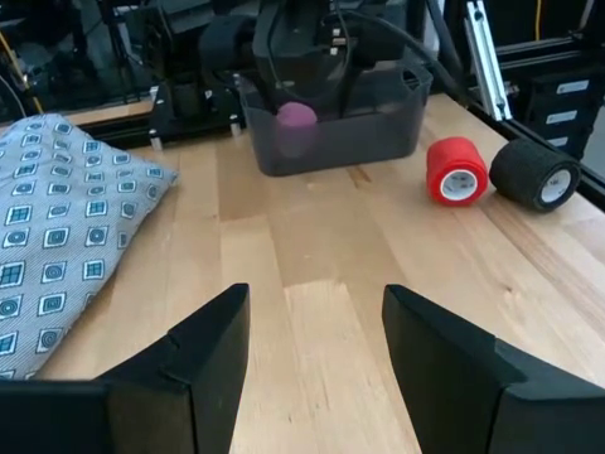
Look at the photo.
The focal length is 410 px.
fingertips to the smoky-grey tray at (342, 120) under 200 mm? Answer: No
